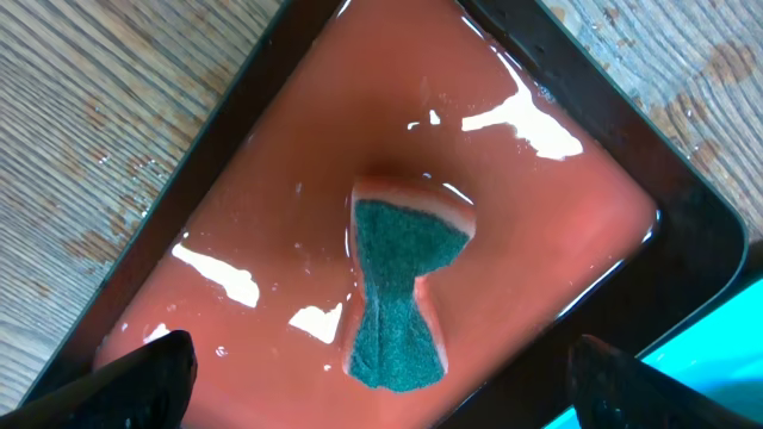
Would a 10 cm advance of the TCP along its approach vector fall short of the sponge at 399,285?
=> no
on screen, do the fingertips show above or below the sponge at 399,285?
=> The fingertips appear below the sponge at 399,285 in the frame.
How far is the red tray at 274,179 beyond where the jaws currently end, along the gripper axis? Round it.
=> Estimated 9 cm.
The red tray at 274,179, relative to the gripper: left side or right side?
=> From what I can see, left.
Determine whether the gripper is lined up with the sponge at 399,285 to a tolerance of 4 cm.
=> yes
